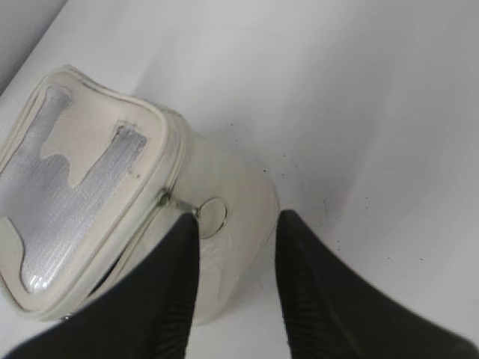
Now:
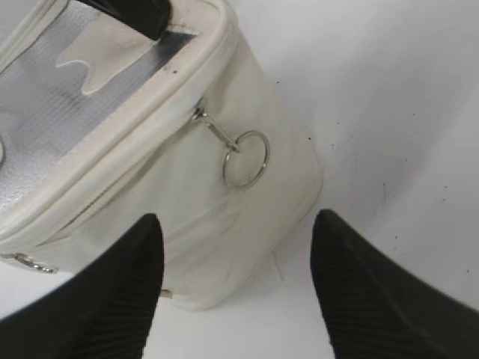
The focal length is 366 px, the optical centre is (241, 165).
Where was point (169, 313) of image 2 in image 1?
hidden
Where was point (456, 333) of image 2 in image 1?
on the gripper
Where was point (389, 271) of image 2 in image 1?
on the gripper
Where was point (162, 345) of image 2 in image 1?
out of view
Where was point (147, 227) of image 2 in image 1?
on the gripper
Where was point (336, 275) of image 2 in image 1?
on the gripper
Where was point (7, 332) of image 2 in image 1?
on the gripper
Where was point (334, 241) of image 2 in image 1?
on the gripper
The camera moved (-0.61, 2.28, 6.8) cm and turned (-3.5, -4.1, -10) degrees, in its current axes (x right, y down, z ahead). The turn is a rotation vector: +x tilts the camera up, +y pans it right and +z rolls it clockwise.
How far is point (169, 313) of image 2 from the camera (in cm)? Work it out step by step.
In image 1: hidden, so can't triangulate
Estimated depth ≈ 24.1 cm
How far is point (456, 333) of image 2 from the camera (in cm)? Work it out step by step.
In image 1: it moves with the camera, so can't triangulate
Estimated depth ≈ 6.0 cm
